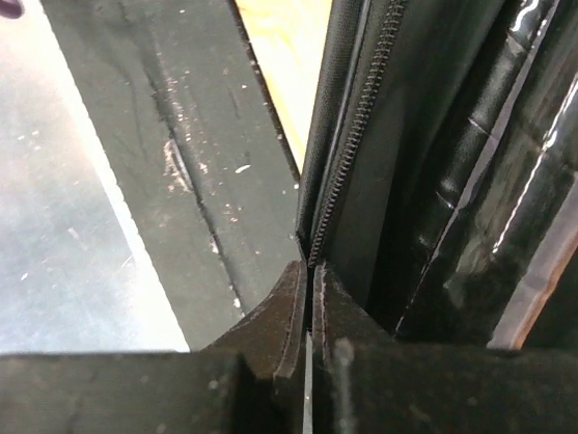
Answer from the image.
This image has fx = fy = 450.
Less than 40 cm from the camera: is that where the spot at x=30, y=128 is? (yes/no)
Yes.

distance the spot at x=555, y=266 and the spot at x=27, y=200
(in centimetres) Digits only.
33.3

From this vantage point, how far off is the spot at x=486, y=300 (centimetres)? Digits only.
15.6

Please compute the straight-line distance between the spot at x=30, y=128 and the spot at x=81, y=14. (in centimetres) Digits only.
9.2

